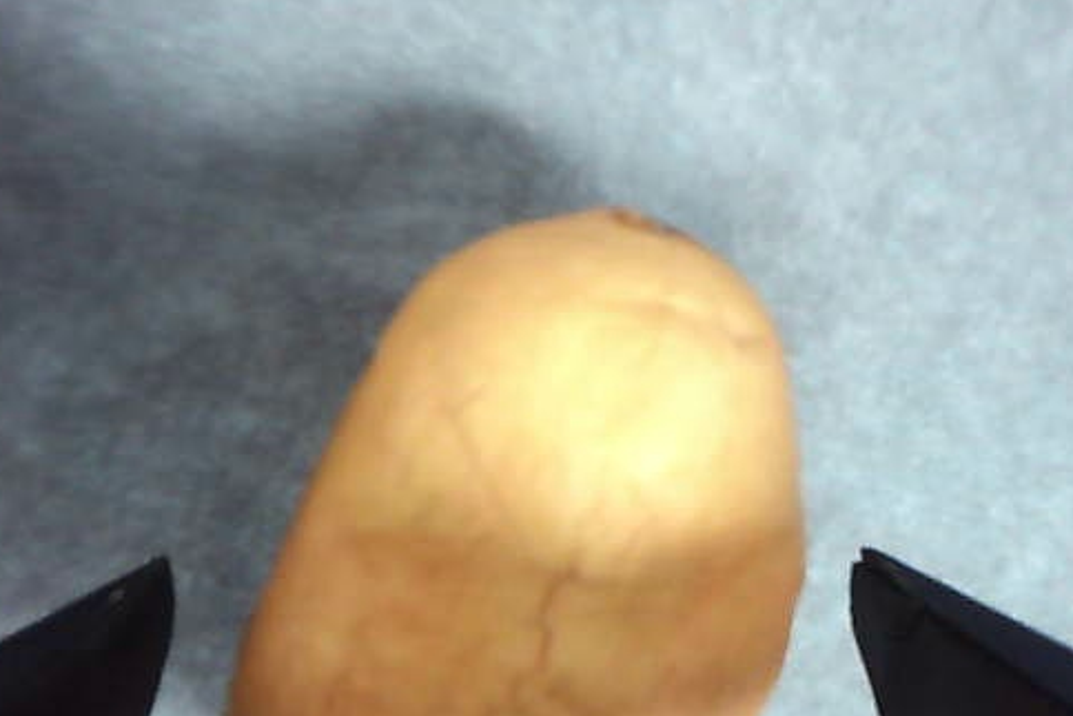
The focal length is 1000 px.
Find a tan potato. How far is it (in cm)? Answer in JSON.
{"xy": [511, 655], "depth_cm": 9.2}
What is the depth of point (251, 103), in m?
0.129
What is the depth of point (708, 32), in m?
0.135
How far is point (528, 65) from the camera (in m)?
0.133
